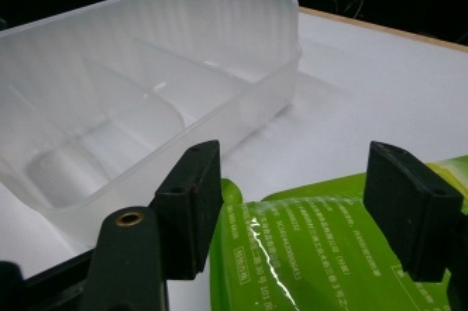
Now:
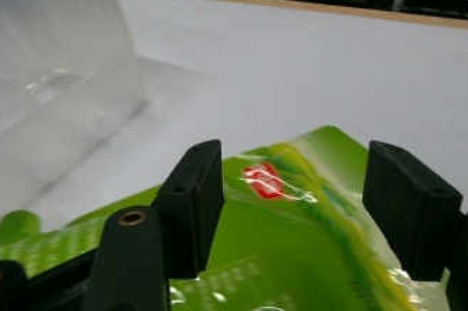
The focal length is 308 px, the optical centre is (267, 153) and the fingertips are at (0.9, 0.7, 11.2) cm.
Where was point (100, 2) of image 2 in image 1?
[279, 15]
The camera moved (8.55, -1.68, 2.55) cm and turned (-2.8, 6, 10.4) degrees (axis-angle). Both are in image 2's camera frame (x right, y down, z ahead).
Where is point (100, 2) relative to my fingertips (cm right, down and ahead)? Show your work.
In image 1: (279, 15)
Lens distortion: small
Corrected for the turn = (279, 15) rotated by (2.8, -6, -10.4) degrees = (220, -1)
Parallax in x = 220 − 100 = 120 px
Pixels from centre = 220 − 267 = -47 px
Depth = (focal length × move right − pixels from centre × move ahead) / parallax = (308 × 8.55 − (-47) × 2.55) / 120 = (2633.4 − (-119.85)) / 120 = 2753.25 / 120 = 22.9 cm
Right of the camera ≈ -12.5 cm
Down from the camera ≈ -11.4 cm
Offset = (right, down, depth) − fingertips = (-12.5, -11.4, 22.9) − (0.9, 0.7, 11.2) = (-13.4, -12.1, 11.7) cm
Between the fingers? no
